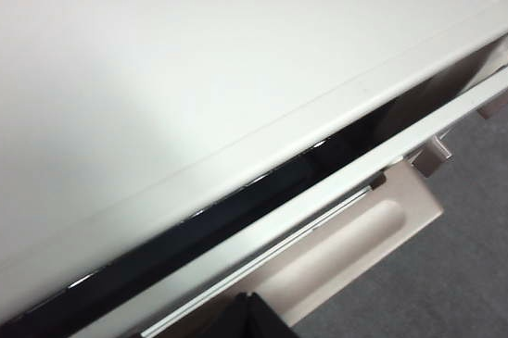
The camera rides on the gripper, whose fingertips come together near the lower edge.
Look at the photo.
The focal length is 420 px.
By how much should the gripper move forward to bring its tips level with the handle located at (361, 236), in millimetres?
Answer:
The handle located at (361, 236): 23 millimetres.
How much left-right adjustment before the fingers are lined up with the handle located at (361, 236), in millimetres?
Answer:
Something like 36 millimetres to the right.
